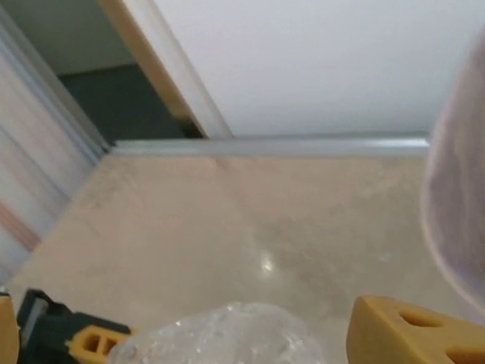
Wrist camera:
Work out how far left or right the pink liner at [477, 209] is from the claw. right 166 mm
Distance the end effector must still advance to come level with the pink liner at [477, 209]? 160 mm
